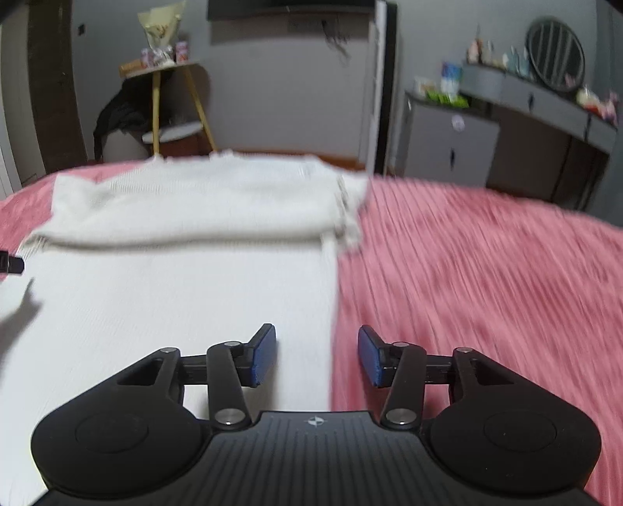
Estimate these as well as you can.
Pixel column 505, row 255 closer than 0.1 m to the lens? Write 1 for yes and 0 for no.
0
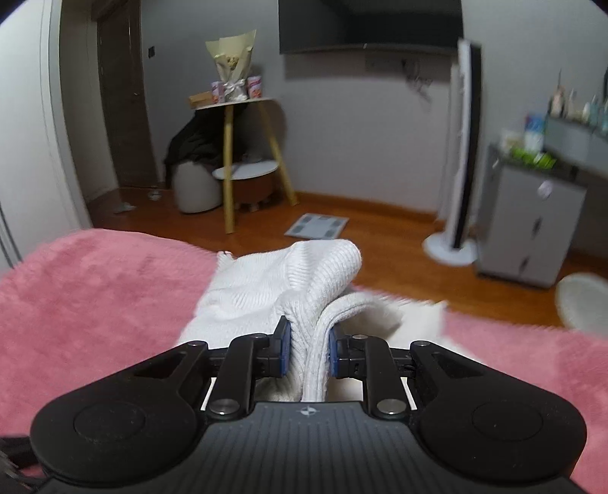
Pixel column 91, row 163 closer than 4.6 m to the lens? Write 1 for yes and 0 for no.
1
